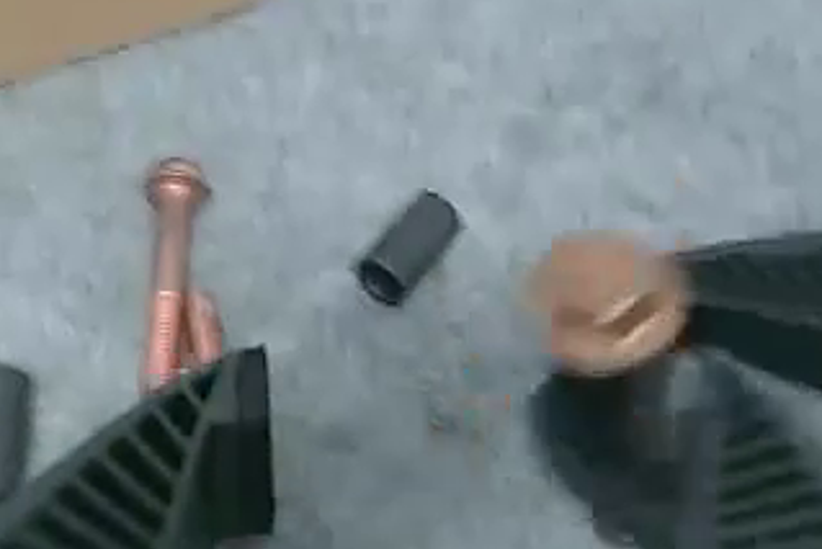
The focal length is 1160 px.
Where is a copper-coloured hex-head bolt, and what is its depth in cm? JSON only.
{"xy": [606, 297], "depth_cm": 14.5}
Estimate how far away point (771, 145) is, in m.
0.413
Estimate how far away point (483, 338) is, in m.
0.345
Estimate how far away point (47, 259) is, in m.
0.340
